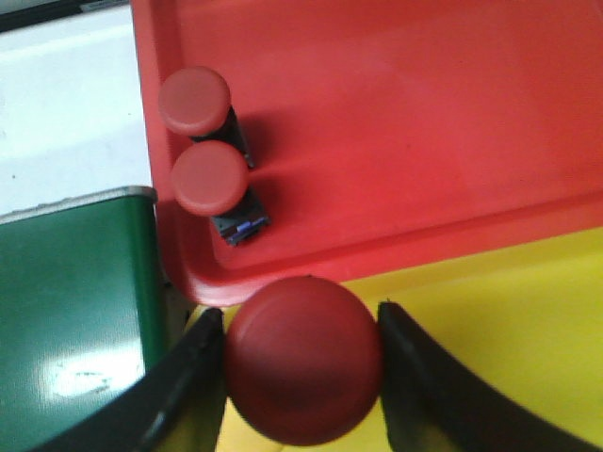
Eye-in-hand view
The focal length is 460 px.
**Question:** Camera-wise, the spot at (88, 157) or the spot at (361, 258), which is closer? Return JSON.
**Answer:** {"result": "spot at (361, 258)"}

**Question:** Depth reading at the spot at (551, 324) (centimeters)? Return JSON.
**Answer:** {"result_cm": 26.9}

**Question:** Check: the spot at (439, 377) nearer than 11 cm to camera? Return JSON.
**Answer:** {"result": true}

**Question:** the depth at the spot at (96, 421) (centimeters)? Return JSON.
**Answer:** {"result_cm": 6.9}

**Question:** Estimate the distance between the camera and the spot at (438, 290). Report lengths in centimeters. Return JSON.
**Answer:** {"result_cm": 27.7}

**Question:** What's the distance from my viewpoint to the spot at (543, 194) (centimeters)? Return JSON.
**Answer:** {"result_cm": 28.5}

**Question:** Report the point-to-point distance between the spot at (439, 377) and the spot at (438, 290). Report lengths in centimeters. Return JSON.
**Answer:** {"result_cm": 20.7}

